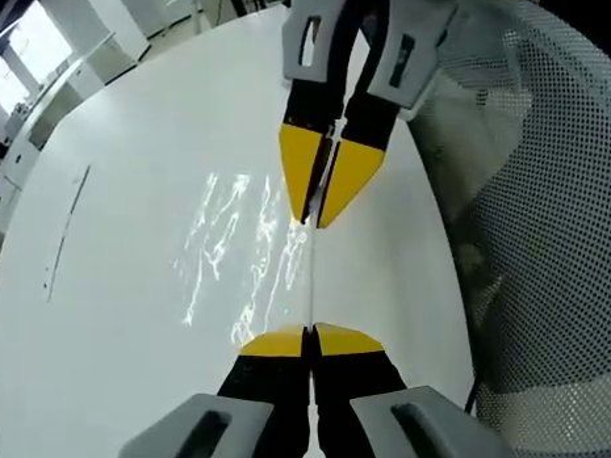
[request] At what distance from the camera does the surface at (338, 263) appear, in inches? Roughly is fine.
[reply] About 9 in.
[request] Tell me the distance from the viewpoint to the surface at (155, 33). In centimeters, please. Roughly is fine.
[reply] Approximately 334 cm.
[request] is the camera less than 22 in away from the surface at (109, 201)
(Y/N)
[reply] Y
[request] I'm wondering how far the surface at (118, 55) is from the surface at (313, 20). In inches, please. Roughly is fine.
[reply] It's about 169 in.
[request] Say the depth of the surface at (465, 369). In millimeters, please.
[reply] It's roughly 166 mm from the lens.
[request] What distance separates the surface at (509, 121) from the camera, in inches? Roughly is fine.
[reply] The camera is 6 in from the surface at (509, 121).
